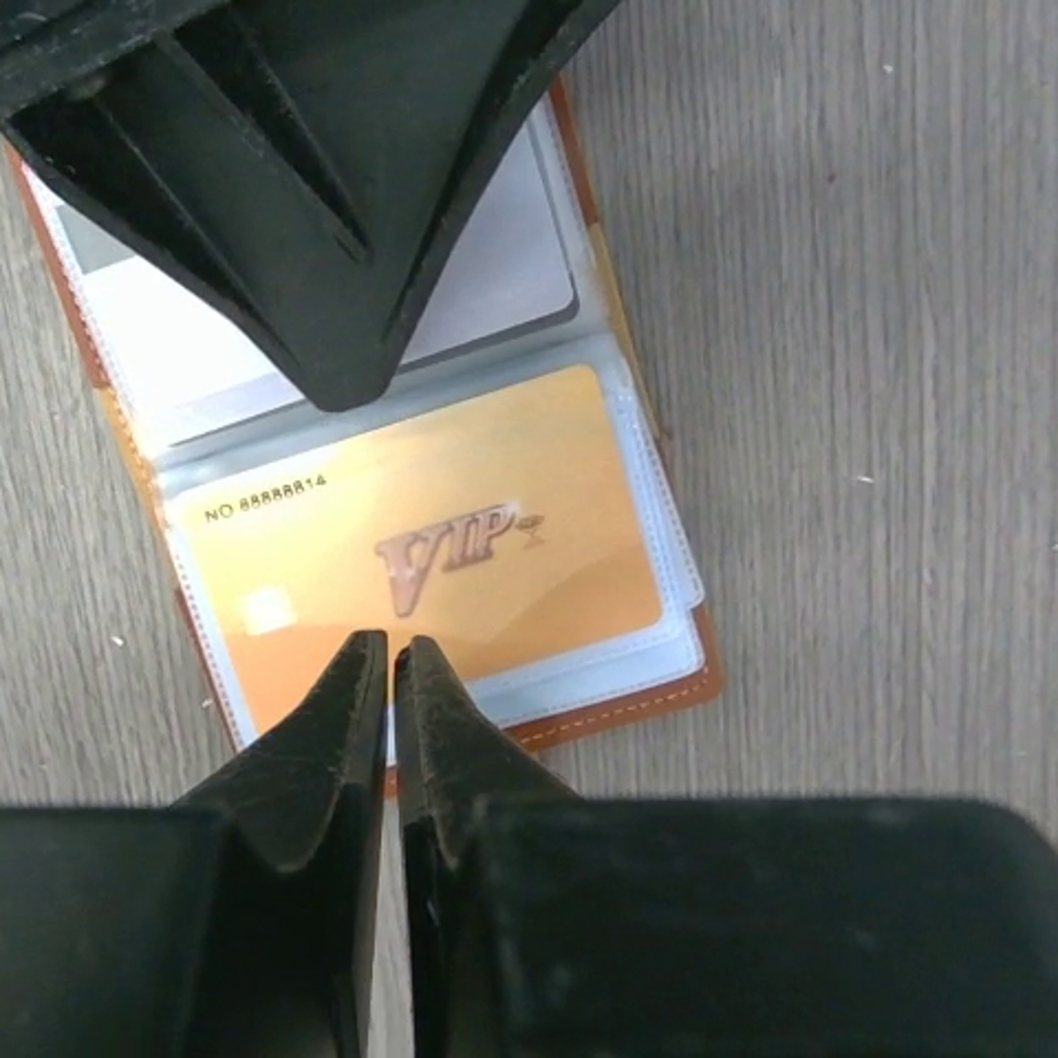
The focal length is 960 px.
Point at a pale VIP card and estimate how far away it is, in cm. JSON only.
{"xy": [446, 527], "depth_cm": 18.6}
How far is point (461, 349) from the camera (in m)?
0.181
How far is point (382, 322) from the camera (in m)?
0.147
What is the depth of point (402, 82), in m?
0.114
